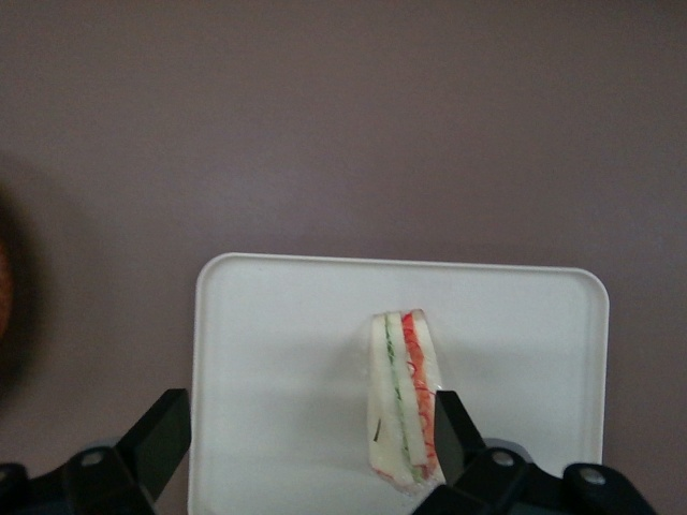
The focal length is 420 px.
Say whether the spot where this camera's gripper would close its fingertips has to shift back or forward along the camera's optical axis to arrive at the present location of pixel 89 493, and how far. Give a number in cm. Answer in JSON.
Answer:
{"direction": "back", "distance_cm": 7.3}

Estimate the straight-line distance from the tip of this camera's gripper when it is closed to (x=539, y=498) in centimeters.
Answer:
8.8

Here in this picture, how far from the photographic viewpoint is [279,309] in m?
0.385

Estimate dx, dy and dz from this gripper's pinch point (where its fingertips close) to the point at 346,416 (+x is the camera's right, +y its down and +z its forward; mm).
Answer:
(12, 91, 223)

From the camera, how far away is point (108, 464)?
10.3cm

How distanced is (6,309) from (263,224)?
0.221m

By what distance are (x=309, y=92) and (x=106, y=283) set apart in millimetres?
260

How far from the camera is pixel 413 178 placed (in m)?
0.391

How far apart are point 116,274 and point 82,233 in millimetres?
49

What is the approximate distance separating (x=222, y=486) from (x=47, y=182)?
0.325 m

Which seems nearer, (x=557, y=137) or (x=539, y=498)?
(x=539, y=498)

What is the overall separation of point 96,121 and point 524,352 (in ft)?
1.493

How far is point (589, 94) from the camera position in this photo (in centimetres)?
39.5

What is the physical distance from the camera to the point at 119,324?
0.384 meters

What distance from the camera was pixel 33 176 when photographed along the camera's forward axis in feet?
1.258

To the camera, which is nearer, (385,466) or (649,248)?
(385,466)

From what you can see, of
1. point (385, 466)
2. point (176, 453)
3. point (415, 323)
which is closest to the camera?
point (176, 453)

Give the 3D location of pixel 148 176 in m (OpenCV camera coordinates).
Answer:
(-0.184, -0.081, 0.386)

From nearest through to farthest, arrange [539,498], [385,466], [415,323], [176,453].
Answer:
[539,498] < [176,453] < [385,466] < [415,323]

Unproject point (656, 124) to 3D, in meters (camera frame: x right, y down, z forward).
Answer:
(0.296, -0.132, 0.395)

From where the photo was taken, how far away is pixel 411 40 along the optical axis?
0.392m

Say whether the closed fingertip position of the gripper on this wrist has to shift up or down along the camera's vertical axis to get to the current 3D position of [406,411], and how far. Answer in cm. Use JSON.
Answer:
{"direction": "down", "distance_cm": 6.7}

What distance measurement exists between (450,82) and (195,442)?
41.2cm

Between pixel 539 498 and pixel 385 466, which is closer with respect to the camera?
pixel 539 498

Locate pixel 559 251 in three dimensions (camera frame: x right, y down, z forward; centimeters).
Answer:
(20.2, -1.1, 39.2)

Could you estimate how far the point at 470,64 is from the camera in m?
0.393

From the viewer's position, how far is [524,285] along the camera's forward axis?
0.390 m
